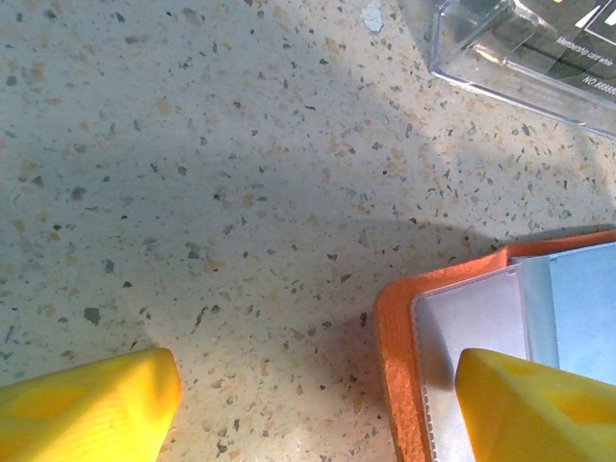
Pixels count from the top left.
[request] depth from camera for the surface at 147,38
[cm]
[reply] 9.4 cm
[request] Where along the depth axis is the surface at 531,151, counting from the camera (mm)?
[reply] 143 mm
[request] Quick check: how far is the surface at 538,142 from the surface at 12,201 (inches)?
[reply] 6.7 in
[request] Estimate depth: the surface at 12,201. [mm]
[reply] 82 mm
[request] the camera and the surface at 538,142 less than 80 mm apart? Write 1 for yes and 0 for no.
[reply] 0
